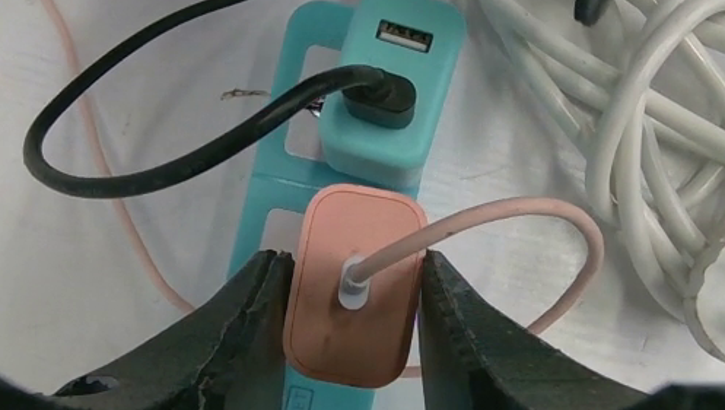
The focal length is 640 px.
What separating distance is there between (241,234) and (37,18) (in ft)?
0.38

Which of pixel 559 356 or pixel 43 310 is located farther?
pixel 43 310

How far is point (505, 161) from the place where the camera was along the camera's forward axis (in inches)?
8.49

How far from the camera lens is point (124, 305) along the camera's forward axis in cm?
21.0

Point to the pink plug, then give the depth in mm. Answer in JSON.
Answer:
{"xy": [355, 288], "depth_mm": 128}

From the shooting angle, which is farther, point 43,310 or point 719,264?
point 43,310

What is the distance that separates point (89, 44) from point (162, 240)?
0.07m

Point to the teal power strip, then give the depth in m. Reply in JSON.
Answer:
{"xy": [263, 165], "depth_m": 0.188}

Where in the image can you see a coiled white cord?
[683, 95]

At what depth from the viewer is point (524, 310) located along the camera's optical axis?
0.693 feet

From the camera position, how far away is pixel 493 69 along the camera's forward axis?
0.717 feet

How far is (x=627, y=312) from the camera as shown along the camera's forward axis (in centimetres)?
21.1

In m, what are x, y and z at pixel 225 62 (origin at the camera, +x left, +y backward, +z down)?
(0.049, -0.219, -0.050)

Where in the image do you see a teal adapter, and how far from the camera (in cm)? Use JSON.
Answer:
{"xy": [438, 62], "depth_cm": 14.5}

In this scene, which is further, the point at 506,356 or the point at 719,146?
the point at 719,146

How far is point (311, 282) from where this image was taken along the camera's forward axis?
130 mm

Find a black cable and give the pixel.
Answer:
[102, 186]

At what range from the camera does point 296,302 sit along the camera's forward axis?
0.352ft

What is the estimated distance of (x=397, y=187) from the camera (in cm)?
16.1

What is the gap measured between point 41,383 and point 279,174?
0.354 feet

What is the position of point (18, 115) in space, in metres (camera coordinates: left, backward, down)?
(0.121, -0.216, -0.031)

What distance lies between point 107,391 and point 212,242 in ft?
0.48
